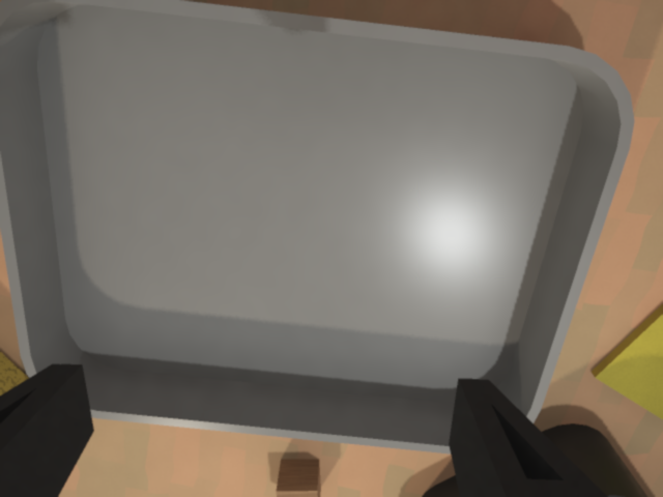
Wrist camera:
- What is the forward (approach-axis) distance from the jaw tips to the tray located at (296, 212) (centimeters)? No need to be exact.
- 12 cm
- Please check if the fingers are aligned to the tray located at (296, 212) within 2 cm. Write 1 for yes and 0 for no.
- 1
- What forward distance along the tool axis separates the fingertips from the spot at (308, 179) (centimeters)? No need to be exact.
- 12 cm
- My fingers vs the spot at (613, 332): how far apart, left to right (centimeters)? No need to be exact.
- right: 13 cm
